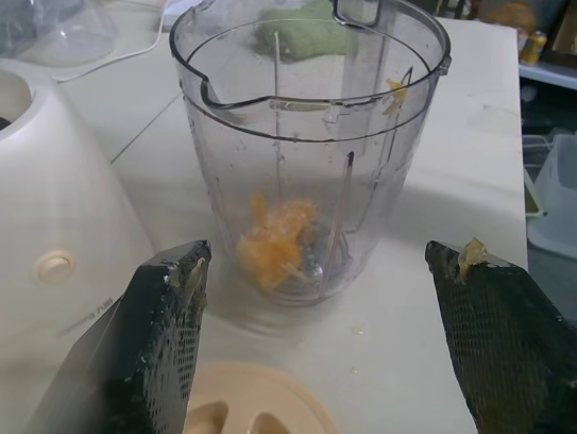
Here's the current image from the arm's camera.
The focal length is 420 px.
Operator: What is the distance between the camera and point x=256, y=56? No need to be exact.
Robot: 25 centimetres
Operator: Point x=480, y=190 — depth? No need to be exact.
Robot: 39 centimetres
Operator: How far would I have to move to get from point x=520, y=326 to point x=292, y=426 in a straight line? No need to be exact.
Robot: 18 centimetres
